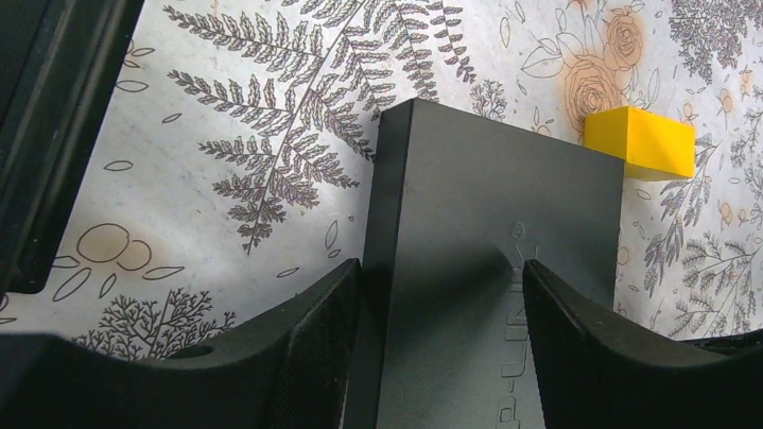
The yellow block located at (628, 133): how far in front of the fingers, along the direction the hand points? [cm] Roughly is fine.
roughly 7 cm
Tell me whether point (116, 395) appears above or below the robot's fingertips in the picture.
below
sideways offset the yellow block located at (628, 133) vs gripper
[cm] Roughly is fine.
8 cm to the right
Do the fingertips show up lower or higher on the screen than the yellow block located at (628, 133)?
lower
